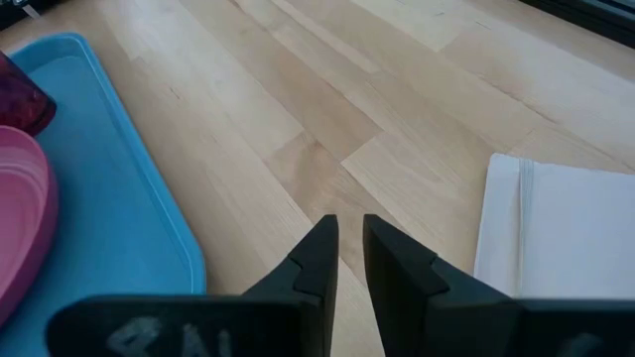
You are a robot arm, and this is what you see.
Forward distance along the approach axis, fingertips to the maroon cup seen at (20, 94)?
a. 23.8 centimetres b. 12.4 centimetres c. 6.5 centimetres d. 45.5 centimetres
a

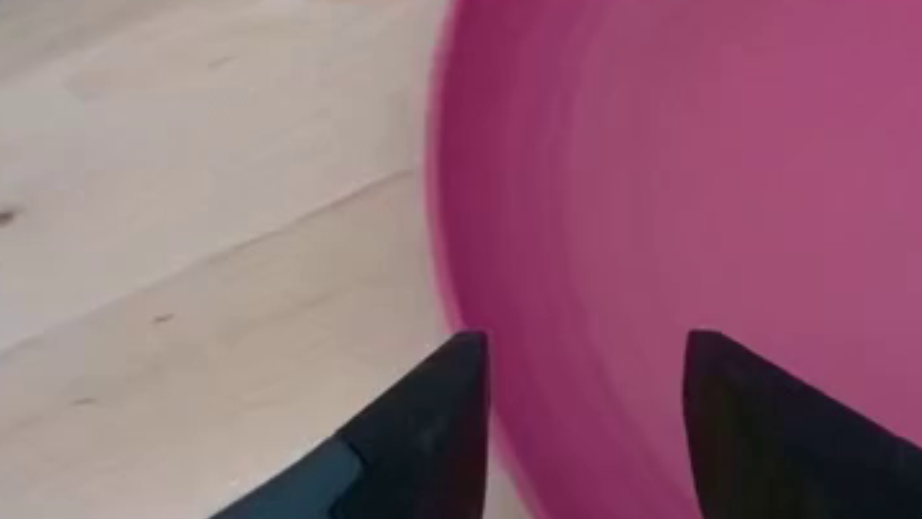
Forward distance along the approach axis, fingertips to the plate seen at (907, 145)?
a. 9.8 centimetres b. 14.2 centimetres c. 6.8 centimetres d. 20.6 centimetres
a

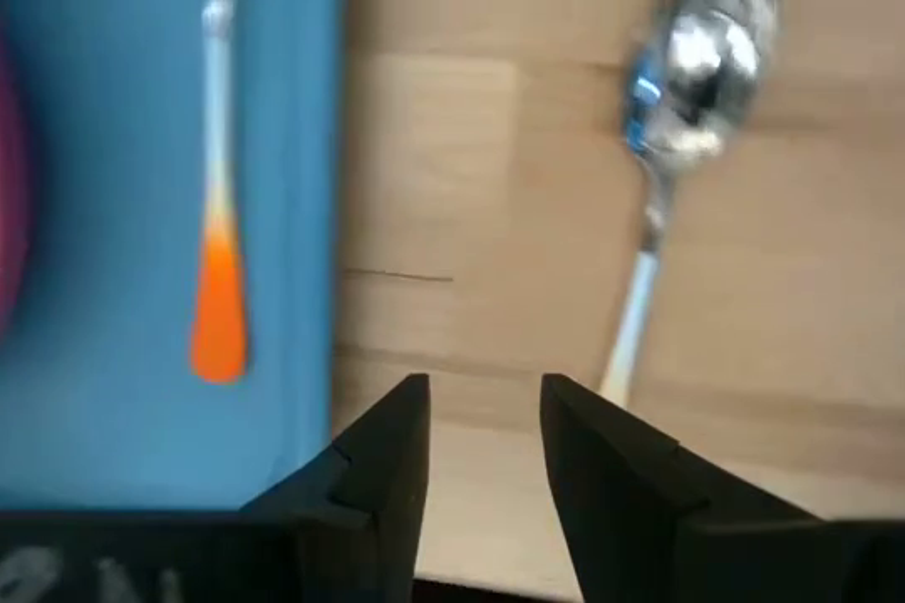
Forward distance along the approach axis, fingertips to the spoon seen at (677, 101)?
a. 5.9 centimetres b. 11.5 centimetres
a

